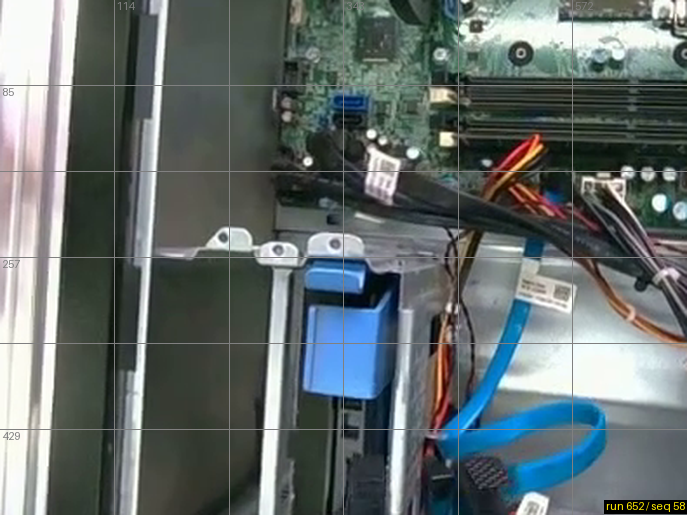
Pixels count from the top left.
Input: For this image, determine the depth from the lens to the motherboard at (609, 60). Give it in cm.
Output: 31.0 cm
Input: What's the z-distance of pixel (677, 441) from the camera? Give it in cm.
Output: 32.3 cm
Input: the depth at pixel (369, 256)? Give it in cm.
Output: 20.7 cm
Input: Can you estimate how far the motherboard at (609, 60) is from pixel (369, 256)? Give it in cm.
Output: 18.0 cm
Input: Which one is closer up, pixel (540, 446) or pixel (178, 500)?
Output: pixel (178, 500)
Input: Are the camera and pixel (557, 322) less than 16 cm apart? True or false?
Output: false
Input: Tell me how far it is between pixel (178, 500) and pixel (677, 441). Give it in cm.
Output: 22.8 cm
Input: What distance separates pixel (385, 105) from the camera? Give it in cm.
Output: 34.0 cm
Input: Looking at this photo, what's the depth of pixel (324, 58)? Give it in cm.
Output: 34.9 cm
